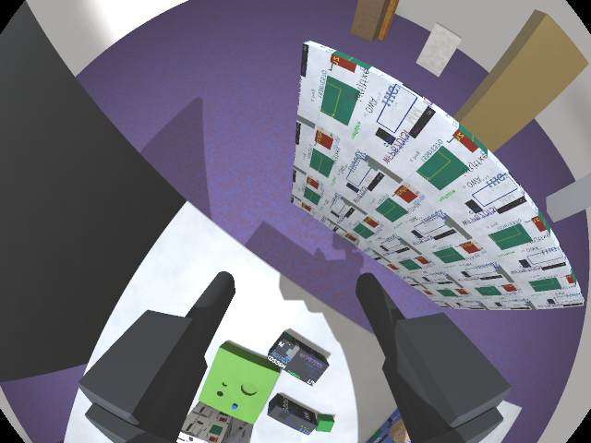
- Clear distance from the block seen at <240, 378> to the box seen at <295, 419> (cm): 0.9
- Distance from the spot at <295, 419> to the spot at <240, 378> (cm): 9.5
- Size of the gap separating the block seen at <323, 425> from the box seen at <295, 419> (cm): 0.6
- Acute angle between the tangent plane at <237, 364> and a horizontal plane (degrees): 0
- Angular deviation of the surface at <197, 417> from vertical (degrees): 0
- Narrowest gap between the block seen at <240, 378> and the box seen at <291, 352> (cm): 0.9
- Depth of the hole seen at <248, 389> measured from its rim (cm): 0.7
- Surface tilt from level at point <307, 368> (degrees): 0
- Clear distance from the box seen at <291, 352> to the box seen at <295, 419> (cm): 5.2
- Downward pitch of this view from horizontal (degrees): 73
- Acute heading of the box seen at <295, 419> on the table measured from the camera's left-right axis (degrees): 36
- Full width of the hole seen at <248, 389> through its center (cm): 2.2
